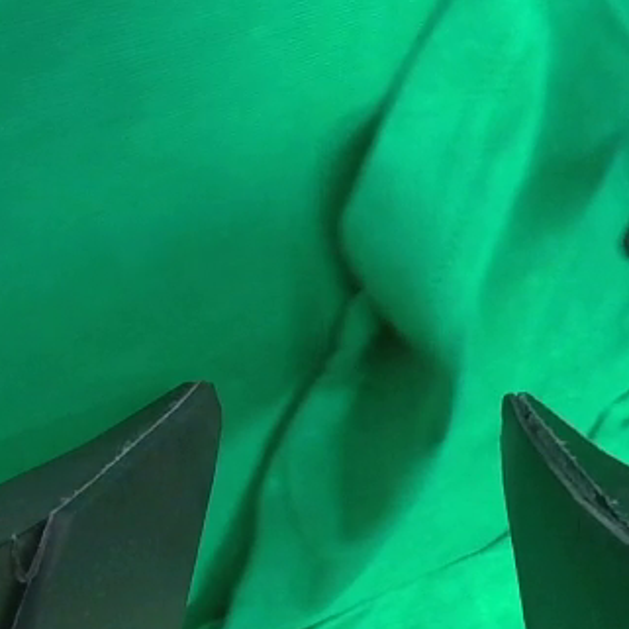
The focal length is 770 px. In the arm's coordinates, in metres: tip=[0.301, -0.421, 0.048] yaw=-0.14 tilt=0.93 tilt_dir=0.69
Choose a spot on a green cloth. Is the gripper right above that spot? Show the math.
Green cloth: pixel (428, 232)
Where the gripper would land: (281, 374)
Error right in the image ≈ 0.034 m
Error up in the image ≈ 0.029 m
Image right, in the arm's axes = (cos(yaw), sin(yaw)) = (cos(-0.14), sin(-0.14)) = (0.990, -0.140)
Image up, in the arm's axes = (-sin(yaw), cos(yaw)) = (0.140, 0.990)
Move = error right × image right + error up × image up = 0.034 × (0.990, -0.140) + 0.029 × (0.140, 0.990) = (0.038, 0.024) m
Goal = tip + move = (0.301, -0.421) + (0.038, 0.024) = (0.339, -0.397) m
Length of the move = √(0.038² + 0.024²) = 0.045 m
Lined up (within 0.02 m)? 0.045 ≥ 0.02, so no
